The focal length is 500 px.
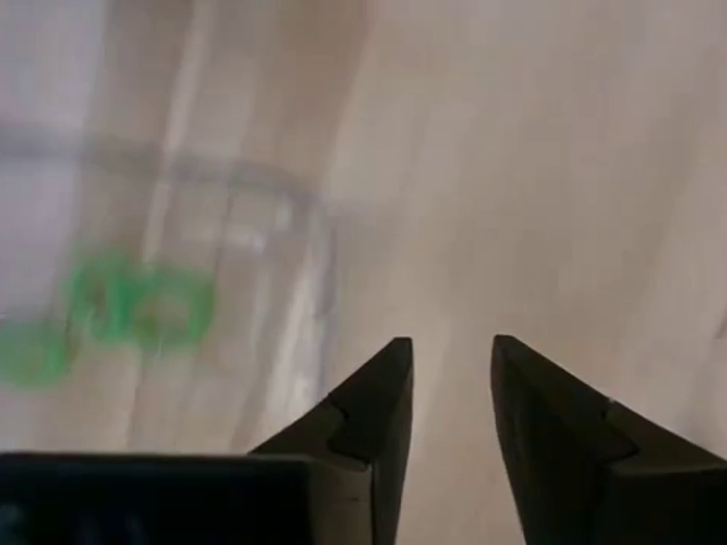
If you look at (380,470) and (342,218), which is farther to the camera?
(342,218)

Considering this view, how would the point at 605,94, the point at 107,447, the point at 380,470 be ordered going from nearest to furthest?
1. the point at 380,470
2. the point at 605,94
3. the point at 107,447

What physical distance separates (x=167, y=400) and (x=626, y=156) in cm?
32.1

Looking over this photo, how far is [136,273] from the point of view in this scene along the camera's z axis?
1.044 feet

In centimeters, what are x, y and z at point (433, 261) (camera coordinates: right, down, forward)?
(4.3, -0.7, 29.6)

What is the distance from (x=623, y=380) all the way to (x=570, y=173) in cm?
13.0

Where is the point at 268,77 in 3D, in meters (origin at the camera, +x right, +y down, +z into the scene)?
(-0.054, -0.113, 0.293)

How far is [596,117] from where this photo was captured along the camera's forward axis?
0.270 meters

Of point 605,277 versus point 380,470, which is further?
point 605,277

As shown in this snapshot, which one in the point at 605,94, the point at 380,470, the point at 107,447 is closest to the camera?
the point at 380,470

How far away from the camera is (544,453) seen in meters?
0.074

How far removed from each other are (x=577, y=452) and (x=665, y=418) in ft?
0.942

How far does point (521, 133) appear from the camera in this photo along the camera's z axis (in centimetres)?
27.7

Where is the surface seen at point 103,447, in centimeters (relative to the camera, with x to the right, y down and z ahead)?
(-17.4, 11.8, 34.5)

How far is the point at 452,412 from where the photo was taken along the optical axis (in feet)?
1.013

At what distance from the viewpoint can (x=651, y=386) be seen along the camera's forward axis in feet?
0.946

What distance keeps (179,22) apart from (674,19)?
10.94 inches

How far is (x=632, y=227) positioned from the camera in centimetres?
27.6

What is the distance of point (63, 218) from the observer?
0.323m

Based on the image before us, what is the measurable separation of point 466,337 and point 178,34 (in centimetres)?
24.6

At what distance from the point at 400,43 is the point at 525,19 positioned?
0.232ft

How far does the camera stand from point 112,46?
0.302m

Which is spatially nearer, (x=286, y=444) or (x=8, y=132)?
(x=286, y=444)
